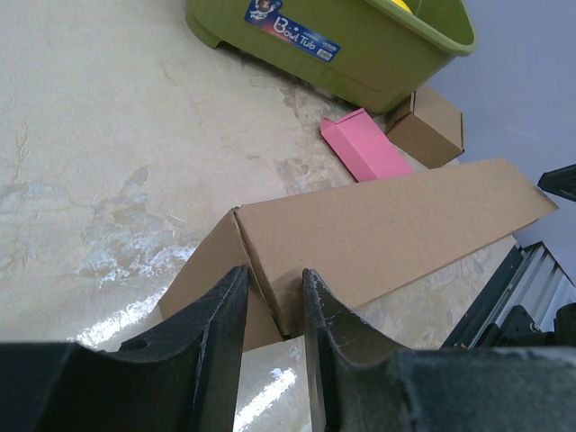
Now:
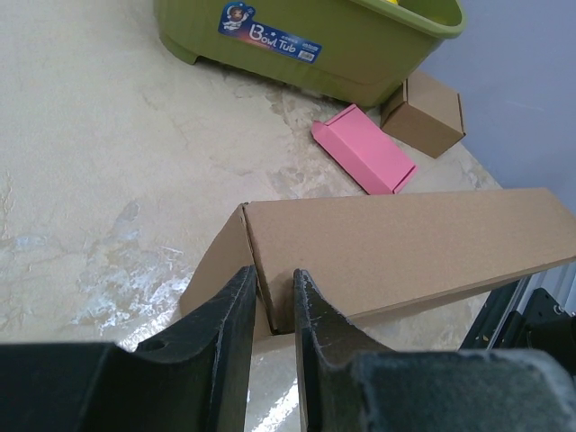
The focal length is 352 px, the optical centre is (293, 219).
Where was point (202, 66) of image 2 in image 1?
[222, 51]
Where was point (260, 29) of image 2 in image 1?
[284, 22]
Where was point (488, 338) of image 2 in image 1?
[465, 346]
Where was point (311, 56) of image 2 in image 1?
[329, 55]
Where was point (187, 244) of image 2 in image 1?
[191, 215]
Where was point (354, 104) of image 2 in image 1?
[362, 108]
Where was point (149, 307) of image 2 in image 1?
[149, 268]
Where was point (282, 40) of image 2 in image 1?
[303, 36]
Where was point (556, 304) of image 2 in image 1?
[532, 322]
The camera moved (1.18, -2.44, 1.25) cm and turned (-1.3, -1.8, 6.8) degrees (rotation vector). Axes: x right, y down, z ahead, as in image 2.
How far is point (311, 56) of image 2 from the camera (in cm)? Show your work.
Same point in image 1: (329, 55)
Lens distortion: small
Without the rotation = (329, 55) rotated by (1.3, 1.8, -6.8) degrees = (320, 41)
Parallax in y = 41 − 56 = -15 px
Pixels from centre = 41 − 219 = -178 px
Depth = (focal length × move down − pixels from centre × move ahead) ÷ parallax = (352 × (-2.44) − (-178) × 1.25) ÷ (-15) = (-858.88 − (-222.5)) ÷ (-15) = -636.38 ÷ (-15) = 42.4 cm
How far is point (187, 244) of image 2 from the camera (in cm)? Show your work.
Same point in image 1: (191, 215)
Lens distortion: small
Without the rotation = (191, 215) rotated by (1.3, 1.8, -6.8) degrees = (203, 218)
Parallax in y = 218 − 244 = -26 px
Pixels from centre = 218 − 219 = -1 px
Depth = (focal length × move down − pixels from centre × move ahead) ÷ parallax = (352 × (-2.44) − (-1) × 1.25) ÷ (-26) = (-858.88 − (-1.25)) ÷ (-26) = -857.63 ÷ (-26) = 33.0 cm
